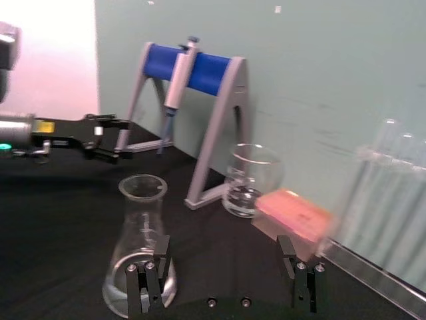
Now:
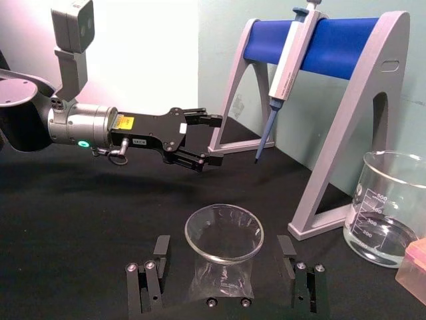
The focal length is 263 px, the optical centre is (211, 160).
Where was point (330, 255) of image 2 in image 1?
[214, 216]
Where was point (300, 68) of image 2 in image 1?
[187, 86]
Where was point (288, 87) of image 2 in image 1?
[179, 99]
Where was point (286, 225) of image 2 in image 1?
[183, 201]
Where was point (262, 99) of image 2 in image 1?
[160, 107]
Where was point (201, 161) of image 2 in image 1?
[116, 156]
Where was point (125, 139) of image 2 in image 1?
[47, 141]
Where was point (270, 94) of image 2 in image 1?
[166, 104]
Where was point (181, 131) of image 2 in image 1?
[96, 133]
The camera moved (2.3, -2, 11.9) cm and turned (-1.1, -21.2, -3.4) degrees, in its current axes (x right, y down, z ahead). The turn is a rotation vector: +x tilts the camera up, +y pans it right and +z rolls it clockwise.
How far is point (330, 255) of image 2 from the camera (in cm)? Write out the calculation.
In image 1: (214, 216)
Lens distortion: small
With the camera's turn undone = (214, 216) rotated by (1.1, 21.2, 3.4) degrees = (313, 218)
Disparity in y = 218 - 255 = -37 px
Pixels from centre = 218 - 160 = 58 px
Depth = (focal length · move down - pixels from centre · move ahead) / disparity = (263 · (-2) - 58 · 11.9) / (-37) = (-526 - 690.2) / (-37) = -1216.2 / (-37) = 32.9 cm
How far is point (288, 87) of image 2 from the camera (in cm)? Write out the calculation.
In image 1: (179, 99)
Lens distortion: small
With the camera's turn undone = (179, 99) rotated by (1.1, 21.2, 3.4) degrees = (282, 93)
Disparity in x = 282 - 288 = -6 px, too small to triangulate
Estimated depth ≈ 37.1 cm
